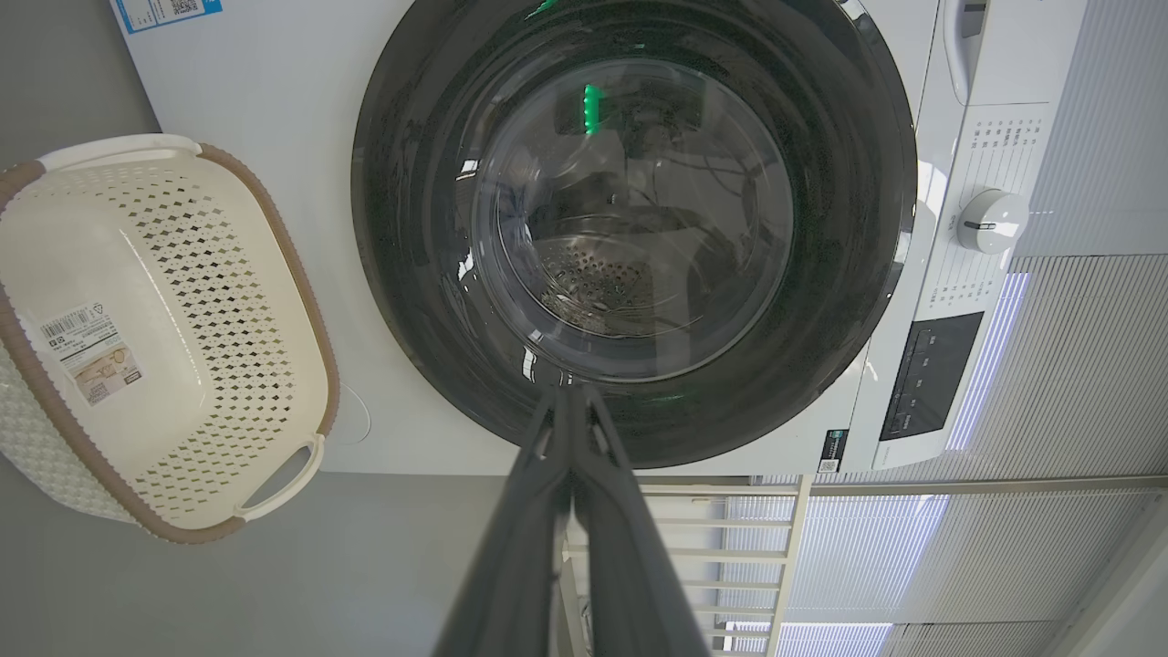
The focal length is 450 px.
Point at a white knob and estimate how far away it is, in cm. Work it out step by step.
Pixel: (991, 218)
Endpoints: (983, 253), (1001, 190)
Span in pixels = √((1001 - 983)² + (253 - 190)²) = 66 px
Physical span ≈ 5.4 cm
Depth = focal length · physical span / span in pixels = 450 · 5.4 / 66 = 36.8 cm
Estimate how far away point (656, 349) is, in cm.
47.4
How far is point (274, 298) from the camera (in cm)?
43.9
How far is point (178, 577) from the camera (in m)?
0.422
